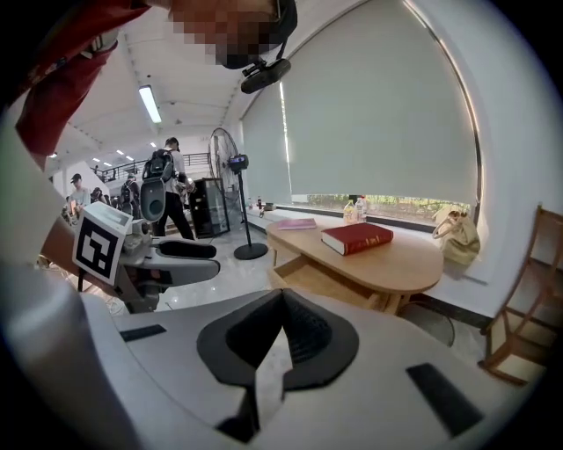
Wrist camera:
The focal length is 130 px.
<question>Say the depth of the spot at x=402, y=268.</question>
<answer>Roughly 0.305 meters.</answer>
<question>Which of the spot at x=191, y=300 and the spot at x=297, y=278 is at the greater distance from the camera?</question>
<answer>Looks like the spot at x=191, y=300.</answer>
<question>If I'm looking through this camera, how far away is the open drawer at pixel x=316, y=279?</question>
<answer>About 0.484 meters.</answer>
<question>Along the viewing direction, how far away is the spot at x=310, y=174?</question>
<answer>Roughly 1.391 meters from the viewpoint.</answer>
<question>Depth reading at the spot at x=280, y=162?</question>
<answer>About 1.776 meters from the camera.</answer>
